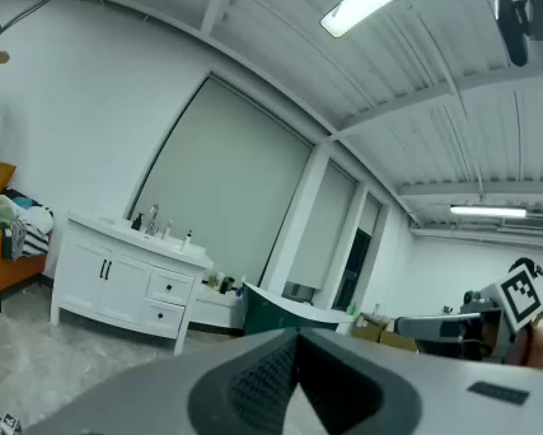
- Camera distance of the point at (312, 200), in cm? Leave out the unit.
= 235.0
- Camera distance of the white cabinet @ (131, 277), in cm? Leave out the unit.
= 109.4
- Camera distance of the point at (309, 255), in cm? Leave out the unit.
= 254.5
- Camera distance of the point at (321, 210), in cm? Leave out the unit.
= 263.1
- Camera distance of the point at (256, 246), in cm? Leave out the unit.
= 221.6
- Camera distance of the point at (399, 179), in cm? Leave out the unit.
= 286.4
